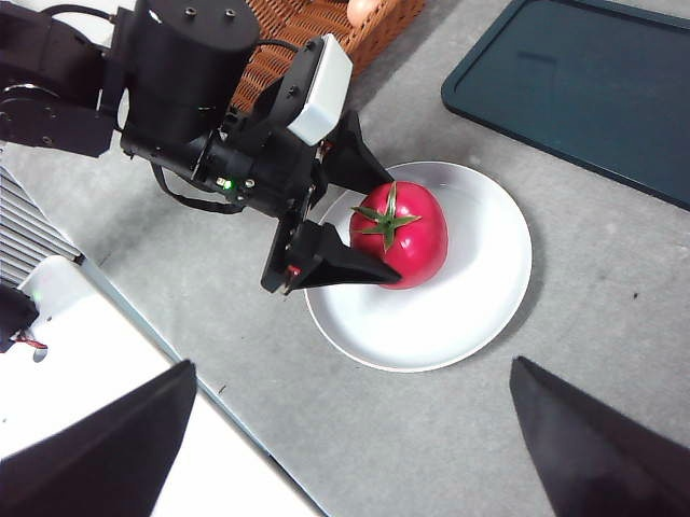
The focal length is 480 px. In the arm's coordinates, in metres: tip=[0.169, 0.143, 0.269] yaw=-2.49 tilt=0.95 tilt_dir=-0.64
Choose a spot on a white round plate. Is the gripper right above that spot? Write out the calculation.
White round plate: at (485, 280)
Going straight down, the gripper lands at: (484, 479)
Gap right in the picture ≈ 0.021 m
Gap up in the picture ≈ 0.138 m
Picture right, in the arm's axes = (cos(yaw), sin(yaw)) = (cos(-2.49), sin(-2.49)) = (-0.795, -0.606)
Picture up, in the arm's axes = (-sin(yaw), cos(yaw)) = (0.606, -0.795)
Move = gap right × picture right + gap up × picture up = 0.021 × (-0.795, -0.606) + 0.138 × (0.606, -0.795) = (0.067, -0.122) m
New position = tip + move = (0.169, 0.143) + (0.067, -0.122) = (0.236, 0.021) m
Distance to move = √(0.067² + (-0.122)²) = 0.139 m
Lined up (within 0.02 m)? 0.139 ≥ 0.02, so no
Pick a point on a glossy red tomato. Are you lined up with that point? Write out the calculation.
Glossy red tomato: at (416, 242)
Going straight down, the gripper lands at: (484, 479)
Gap right in the picture ≈ -0.017 m
Gap up in the picture ≈ 0.144 m
Picture right, in the arm's axes = (cos(yaw), sin(yaw)) = (cos(-2.49), sin(-2.49)) = (-0.795, -0.606)
Picture up, in the arm's axes = (-sin(yaw), cos(yaw)) = (0.606, -0.795)
Move = gap right × picture right + gap up × picture up = -0.017 × (-0.795, -0.606) + 0.144 × (0.606, -0.795) = (0.101, -0.104) m
New position = tip + move = (0.169, 0.143) + (0.101, -0.104) = (0.270, 0.039) m
Distance to move = √(0.101² + (-0.104)²) = 0.145 m
Lined up (within 0.02 m)? 0.145 ≥ 0.02, so no
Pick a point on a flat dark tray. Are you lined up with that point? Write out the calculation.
Flat dark tray: at (582, 87)
Going straight down, the gripper lands at: (484, 479)
Gap right in the picture ≈ 0.124 m
Gap up in the picture ≈ 0.303 m
Picture right, in the arm's axes = (cos(yaw), sin(yaw)) = (cos(-2.49), sin(-2.49)) = (-0.795, -0.606)
Picture up, in the arm's axes = (-sin(yaw), cos(yaw)) = (0.606, -0.795)
Move = gap right × picture right + gap up × picture up = 0.124 × (-0.795, -0.606) + 0.303 × (0.606, -0.795) = (0.085, -0.316) m
New position = tip + move = (0.169, 0.143) + (0.085, -0.316) = (0.254, -0.173) m
Distance to move = √(0.085² + (-0.316)²) = 0.327 m
Lined up (within 0.02 m)? 0.327 ≥ 0.02, so no
